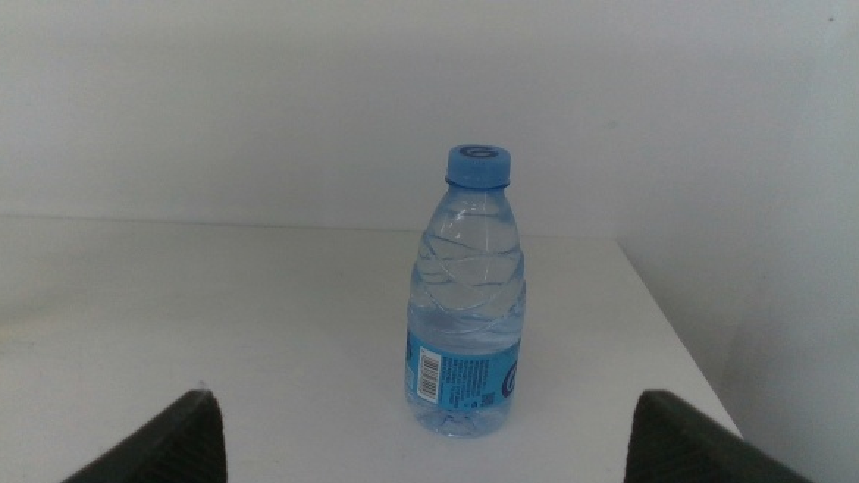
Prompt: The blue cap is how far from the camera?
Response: 326 millimetres

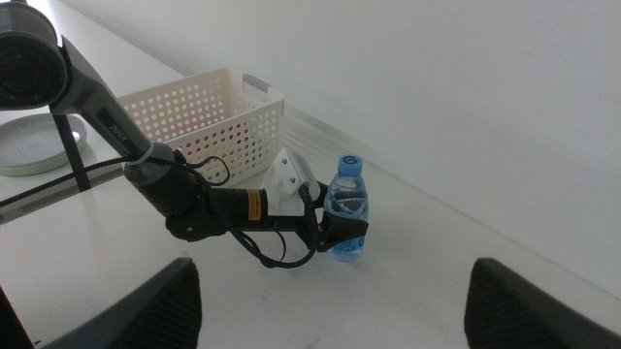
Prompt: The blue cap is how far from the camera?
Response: 559 millimetres

